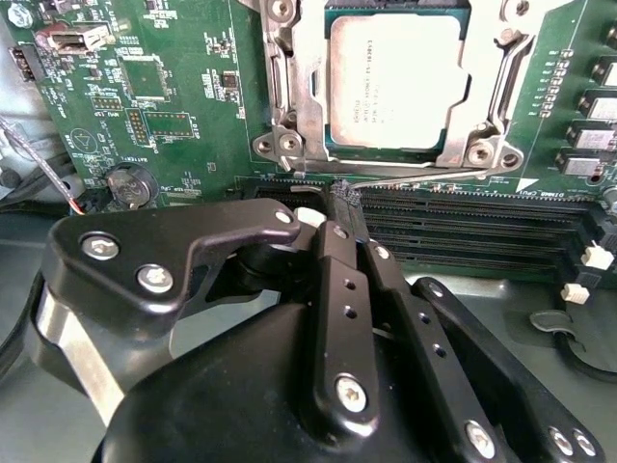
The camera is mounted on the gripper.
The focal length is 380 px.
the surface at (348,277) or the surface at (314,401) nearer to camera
the surface at (314,401)

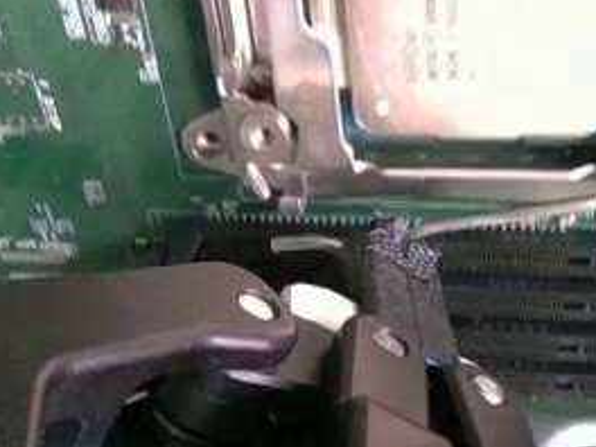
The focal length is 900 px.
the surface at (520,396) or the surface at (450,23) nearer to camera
the surface at (450,23)

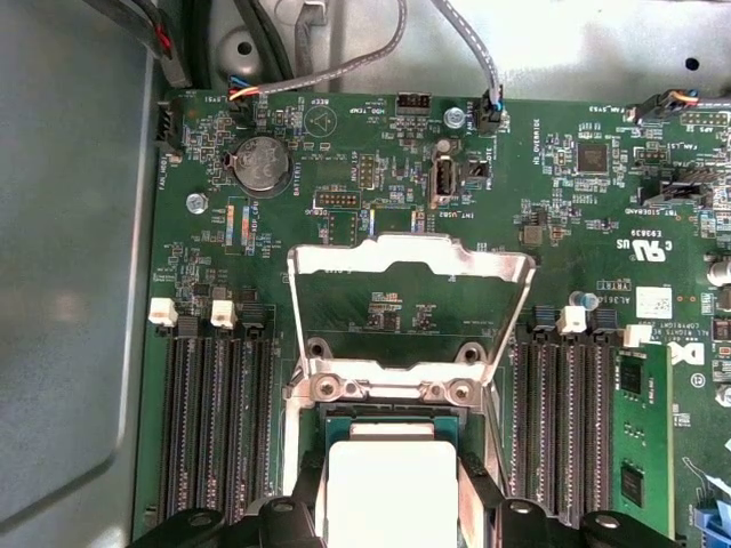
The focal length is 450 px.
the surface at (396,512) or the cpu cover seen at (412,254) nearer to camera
the surface at (396,512)

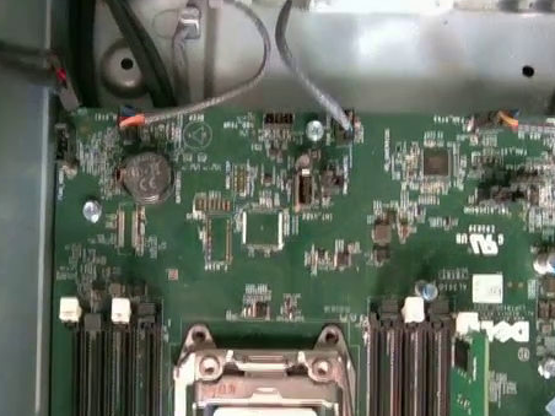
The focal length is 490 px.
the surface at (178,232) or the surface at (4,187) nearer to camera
the surface at (4,187)

